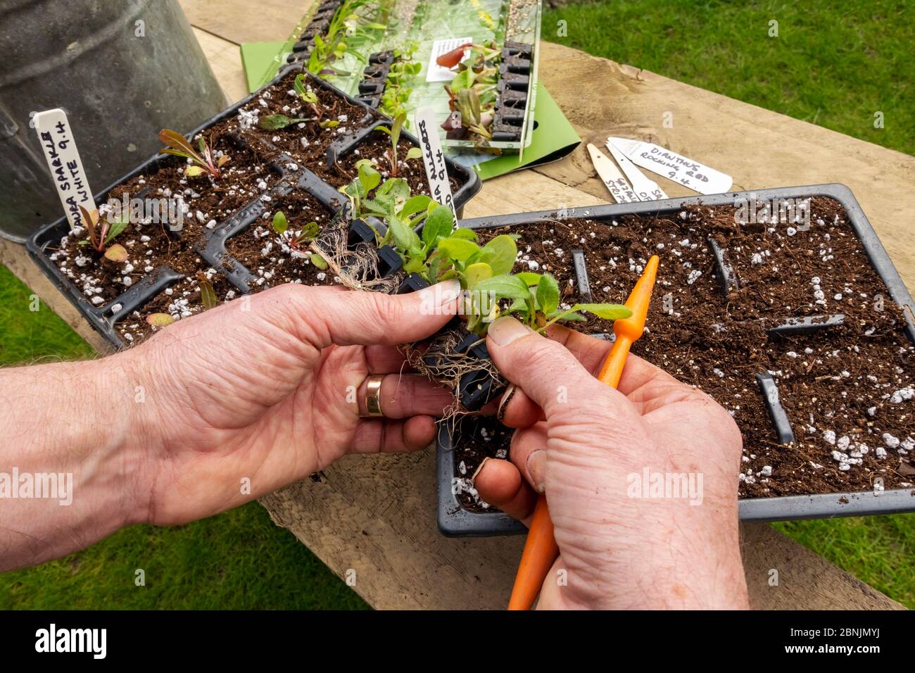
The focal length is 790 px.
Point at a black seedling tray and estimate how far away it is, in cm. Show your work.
Pixel: (228, 225)
Edge pixels: (60, 288), (414, 137)
Size in the image = √((414 − 60)² + (288 − 137)²) = 385 px
Real size ≈ 29.9 cm
Distance from the camera = focal length × real size / size in the image = 790 × 29.9 / 385 = 61.4 cm
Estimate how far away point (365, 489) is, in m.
0.558
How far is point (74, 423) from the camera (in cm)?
47.0
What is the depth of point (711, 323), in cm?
54.5
